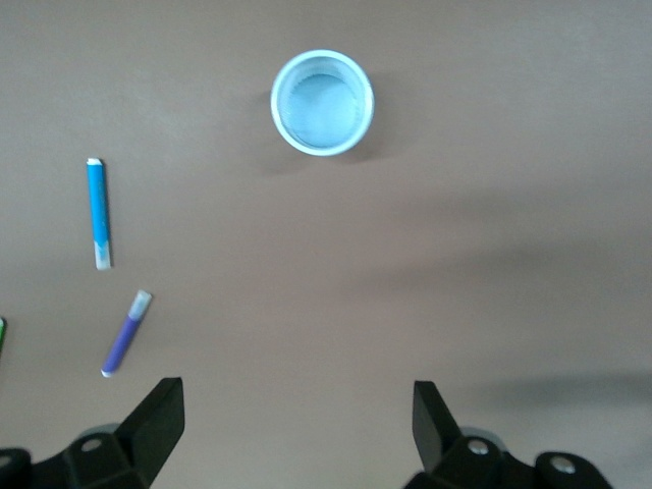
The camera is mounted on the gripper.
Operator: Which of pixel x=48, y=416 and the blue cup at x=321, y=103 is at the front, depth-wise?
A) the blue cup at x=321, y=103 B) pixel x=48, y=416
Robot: A
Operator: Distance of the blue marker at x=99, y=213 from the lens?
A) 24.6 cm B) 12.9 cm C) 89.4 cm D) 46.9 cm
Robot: D
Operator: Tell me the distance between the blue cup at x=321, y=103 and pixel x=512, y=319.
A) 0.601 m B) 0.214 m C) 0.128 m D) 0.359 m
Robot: D
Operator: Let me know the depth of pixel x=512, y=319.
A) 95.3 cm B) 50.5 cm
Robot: B
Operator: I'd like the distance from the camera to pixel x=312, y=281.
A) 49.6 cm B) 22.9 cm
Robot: A
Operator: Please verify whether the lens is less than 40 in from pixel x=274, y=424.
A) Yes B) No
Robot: A
